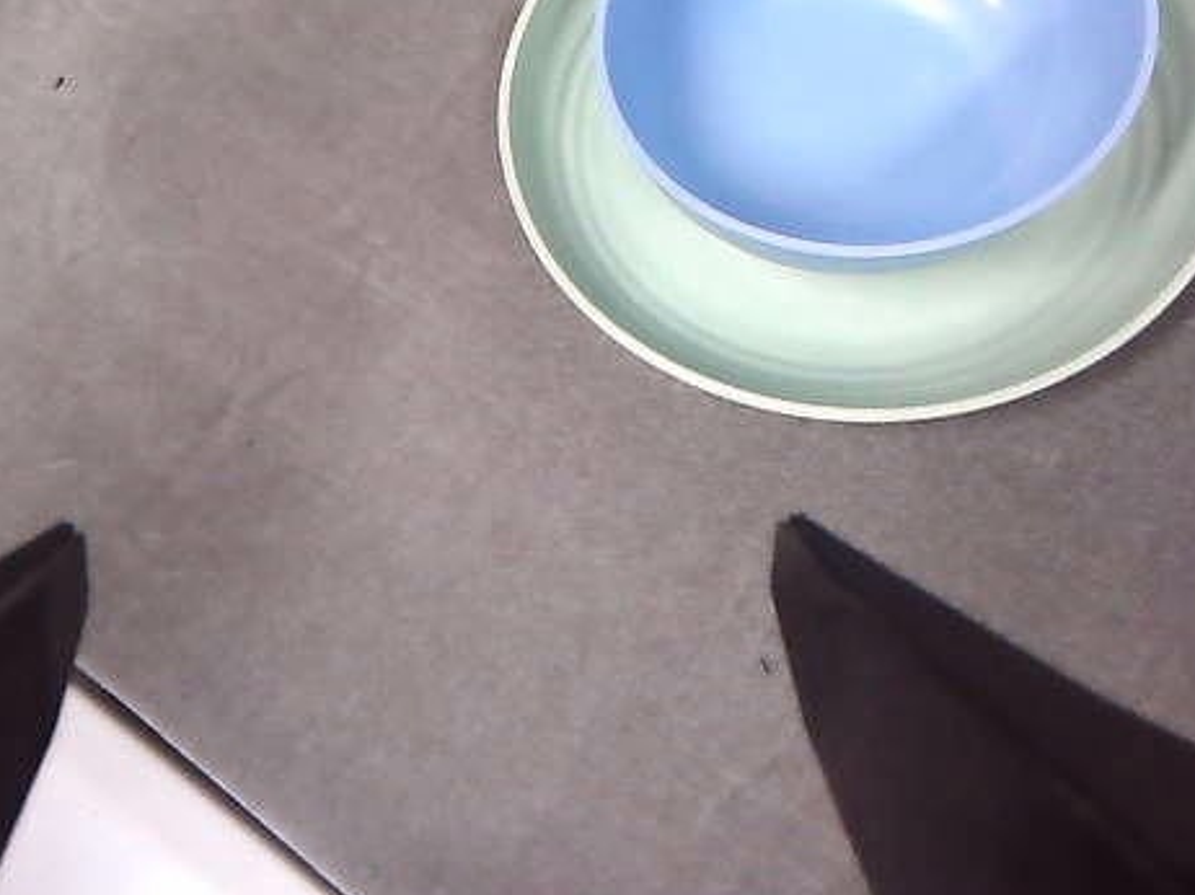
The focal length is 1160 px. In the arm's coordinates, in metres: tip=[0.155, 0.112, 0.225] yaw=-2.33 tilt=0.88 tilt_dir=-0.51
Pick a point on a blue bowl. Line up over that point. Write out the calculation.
Blue bowl: at (878, 24)
Going straight down, the gripper lands at: (657, 744)
Offset right in the picture ≈ 0.086 m
Offset up in the picture ≈ 0.206 m
Picture right, in the arm's axes = (cos(yaw), sin(yaw)) = (cos(-2.33), sin(-2.33)) = (-0.688, -0.725)
Picture up, in the arm's axes = (-sin(yaw), cos(yaw)) = (0.725, -0.688)
Move = offset right * picture right + offset up * picture up = 0.086 * (-0.688, -0.725) + 0.206 * (0.725, -0.688) = (0.090, -0.204) m
Goal = tip + move = (0.155, 0.112) + (0.090, -0.204) = (0.245, -0.092) m
Distance to move = sqrt(0.090^2 + (-0.204)^2) = 0.223 m
Lined up to begin with (within 0.02 m)? 0.223 >= 0.02, so no
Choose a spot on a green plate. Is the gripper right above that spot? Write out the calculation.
Green plate: at (968, 332)
Going straight down, the gripper lands at: (657, 744)
Offset right in the picture ≈ 0.093 m
Offset up in the picture ≈ 0.102 m
Picture right, in the arm's axes = (cos(yaw), sin(yaw)) = (cos(-2.33), sin(-2.33)) = (-0.688, -0.725)
Picture up, in the arm's axes = (-sin(yaw), cos(yaw)) = (0.725, -0.688)
Move = offset right * picture right + offset up * picture up = 0.093 * (-0.688, -0.725) + 0.102 * (0.725, -0.688) = (0.010, -0.138) m
Goal = tip + move = (0.155, 0.112) + (0.010, -0.138) = (0.165, -0.026) m
Distance to move = sqrt(0.010^2 + (-0.138)^2) = 0.138 m
Lined up (within 0.02 m)? 0.138 >= 0.02, so no
